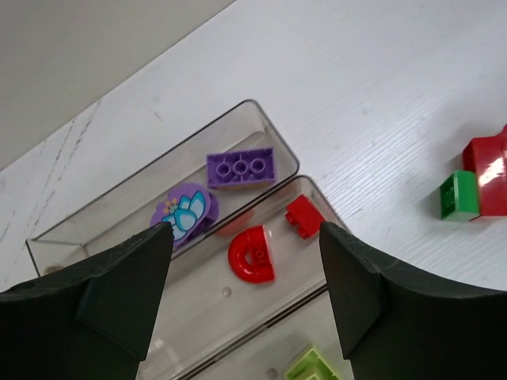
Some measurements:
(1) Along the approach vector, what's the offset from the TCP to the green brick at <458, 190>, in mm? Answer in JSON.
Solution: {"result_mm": 63}
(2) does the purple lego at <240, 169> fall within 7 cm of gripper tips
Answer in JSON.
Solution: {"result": false}
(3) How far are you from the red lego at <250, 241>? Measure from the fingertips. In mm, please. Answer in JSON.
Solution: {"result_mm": 123}
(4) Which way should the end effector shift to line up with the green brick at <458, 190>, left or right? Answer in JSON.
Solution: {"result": "right"}
